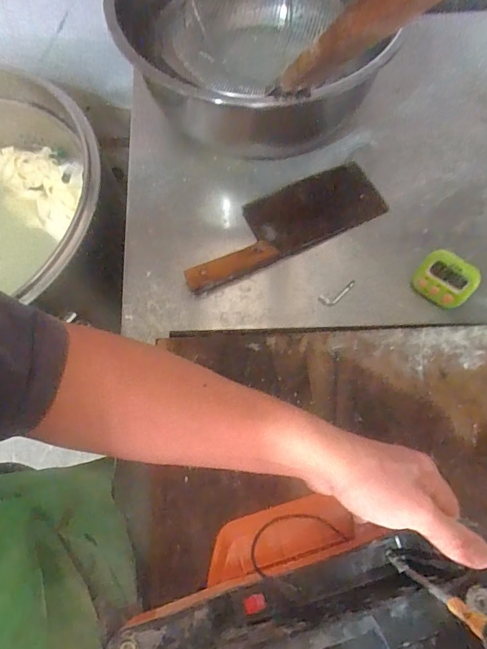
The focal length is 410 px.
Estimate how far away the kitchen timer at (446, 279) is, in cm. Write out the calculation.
Opposite edges: (421, 263), (471, 296)
Real size ≈ 7.1 cm
Size in the image = sqrt((471 - 421)^2 + (296 - 263)^2) = 60 px
Depth = focal length * real size / size in the image = 410 * 7.1 / 60 = 48.5 cm
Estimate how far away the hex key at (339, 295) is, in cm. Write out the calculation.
Opposite edges: (318, 300), (355, 283)
Real size ≈ 5.1 cm
Size in the image = sqrt((355 - 318)^2 + (300 - 283)^2) = 41 px
Depth = focal length * real size / size in the image = 410 * 5.1 / 41 = 51.0 cm
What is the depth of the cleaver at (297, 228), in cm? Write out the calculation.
Opposite edges: (183, 274), (375, 189)
Real size ≈ 27.0 cm
Size in the image = sqrt((375 - 183)^2 + (274 - 189)^2) = 210 px
Depth = focal length * real size / size in the image = 410 * 27.0 / 210 = 52.7 cm
